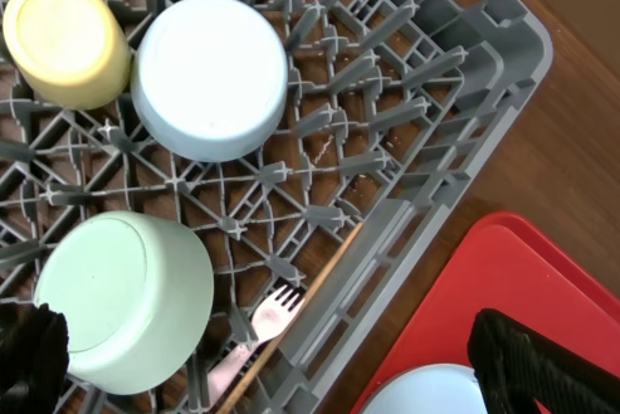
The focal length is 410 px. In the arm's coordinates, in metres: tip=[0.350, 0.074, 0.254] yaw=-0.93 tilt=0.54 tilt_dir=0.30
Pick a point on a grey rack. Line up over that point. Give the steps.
Grey rack: pixel (416, 44)
Where the gripper would land: (211, 252)
Error right in the picture ≈ 0.193 m
Error up in the picture ≈ 0.188 m
Picture right, in the arm's axes = (cos(yaw), sin(yaw)) = (cos(-0.93), sin(-0.93)) = (0.598, -0.802)
Picture up, in the arm's axes = (-sin(yaw), cos(yaw)) = (0.802, 0.598)
Move = error right × picture right + error up × picture up = 0.193 × (0.598, -0.802) + 0.188 × (0.802, 0.598) = (0.266, -0.042) m
New position = tip + move = (0.350, 0.074) + (0.266, -0.042) = (0.616, 0.032) m
Distance to move = √(0.266² + (-0.042)²) = 0.269 m
Lined up already (within 0.02 m)? 0.269 ≥ 0.02, so no
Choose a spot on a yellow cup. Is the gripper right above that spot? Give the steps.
Yellow cup: pixel (64, 40)
Where the gripper would land: (211, 252)
Error right in the picture ≈ -0.085 m
Error up in the picture ≈ 0.118 m
Picture right, in the arm's axes = (cos(yaw), sin(yaw)) = (cos(-0.93), sin(-0.93)) = (0.598, -0.802)
Picture up, in the arm's axes = (-sin(yaw), cos(yaw)) = (0.802, 0.598)
Move = error right × picture right + error up × picture up = -0.085 × (0.598, -0.802) + 0.118 × (0.802, 0.598) = (0.044, 0.139) m
New position = tip + move = (0.350, 0.074) + (0.044, 0.139) = (0.394, 0.213) m
Distance to move = √(0.044² + 0.139²) = 0.146 m
Lined up (within 0.02 m)? 0.146 ≥ 0.02, so no
